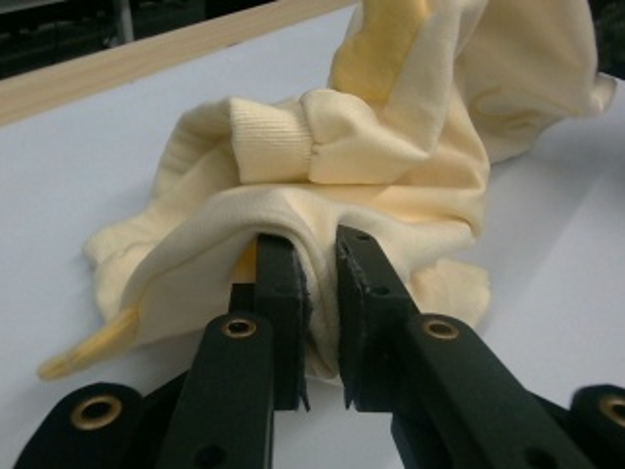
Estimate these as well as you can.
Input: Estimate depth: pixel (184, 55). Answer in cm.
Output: 41.5
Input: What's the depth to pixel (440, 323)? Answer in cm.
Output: 7.5
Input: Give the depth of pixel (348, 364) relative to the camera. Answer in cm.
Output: 8.2
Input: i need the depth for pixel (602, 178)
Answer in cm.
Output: 33.6
